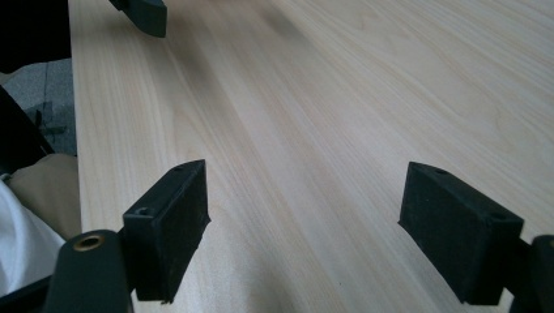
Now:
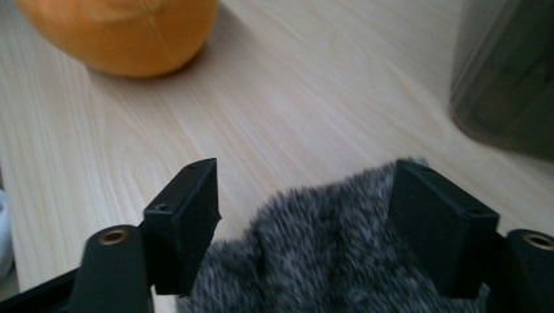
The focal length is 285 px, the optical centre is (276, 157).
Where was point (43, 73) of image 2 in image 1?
[136, 137]
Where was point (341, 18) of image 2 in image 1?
[503, 88]
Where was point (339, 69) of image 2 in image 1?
[519, 169]
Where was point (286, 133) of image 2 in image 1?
hidden
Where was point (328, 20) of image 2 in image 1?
[484, 89]
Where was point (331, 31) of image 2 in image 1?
[492, 107]
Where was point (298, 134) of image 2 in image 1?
hidden
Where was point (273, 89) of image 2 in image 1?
hidden
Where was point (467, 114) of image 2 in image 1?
out of view
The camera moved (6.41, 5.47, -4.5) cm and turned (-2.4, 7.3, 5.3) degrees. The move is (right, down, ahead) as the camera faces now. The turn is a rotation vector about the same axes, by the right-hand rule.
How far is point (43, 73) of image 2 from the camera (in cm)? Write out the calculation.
Match in image 1: (136, 137)
Lens distortion: small
Without the rotation = (136, 137) rotated by (2.4, -7.3, -5.3) degrees = (85, 139)
Disparity in y = 139 - 73 = 66 px
Pixels from centre = 139 - 157 = -18 px
Depth = (focal length · move down - pixels from centre · move ahead) / disparity = (285 · 5.47 - (-18) · (-4.5)) / 66 = (1558.95 - 81) / 66 = 1477.95 / 66 = 22.4 cm
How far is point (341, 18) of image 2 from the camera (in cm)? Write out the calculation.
Match in image 1: (503, 88)
Lens distortion: small
Without the rotation = (503, 88) rotated by (2.4, -7.3, -5.3) degrees = (444, 64)
Disparity in x = 444 - 341 = 103 px
Pixels from centre = 444 - 276 = 168 px
Depth = (focal length · move right - pixels from centre · move ahead) / disparity = (285 · 6.41 - 168 · (-4.5)) / 103 = (1826.85 - (-756)) / 103 = 2582.85 / 103 = 25.1 cm
